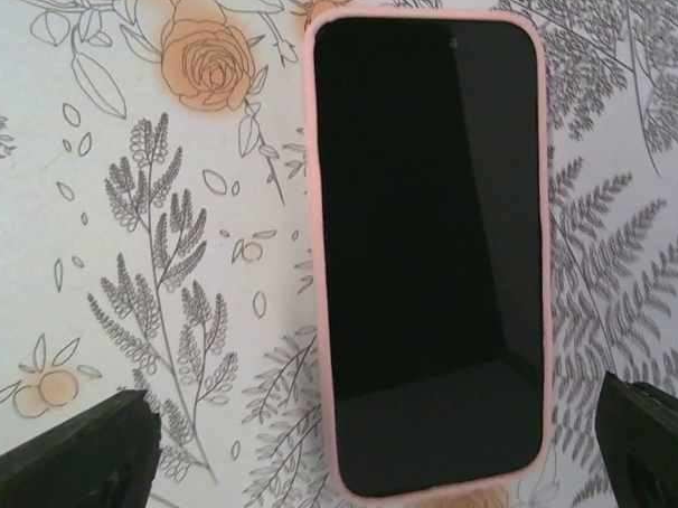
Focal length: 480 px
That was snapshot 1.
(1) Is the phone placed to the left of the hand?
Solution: no
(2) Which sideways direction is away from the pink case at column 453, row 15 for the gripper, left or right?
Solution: left
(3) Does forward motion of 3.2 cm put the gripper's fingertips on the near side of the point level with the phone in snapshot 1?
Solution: yes
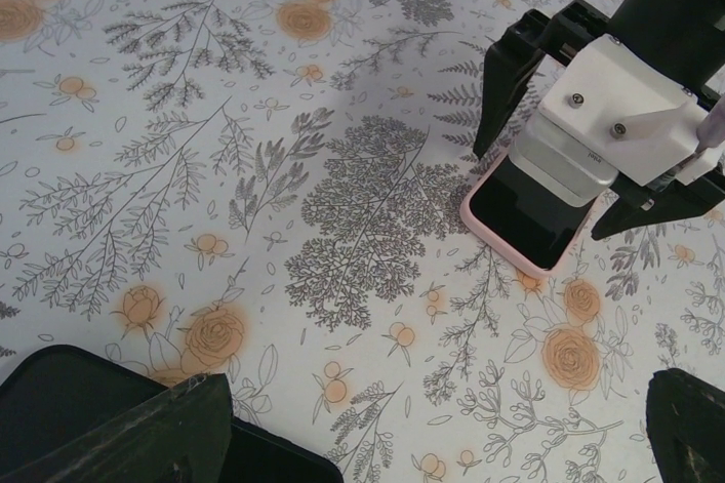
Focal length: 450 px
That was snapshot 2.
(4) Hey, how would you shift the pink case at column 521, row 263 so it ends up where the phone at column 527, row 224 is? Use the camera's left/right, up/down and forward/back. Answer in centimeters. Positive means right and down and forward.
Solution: 0.6, -2.5, 0.9
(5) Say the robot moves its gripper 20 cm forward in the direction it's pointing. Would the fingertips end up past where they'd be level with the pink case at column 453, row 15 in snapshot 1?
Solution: yes
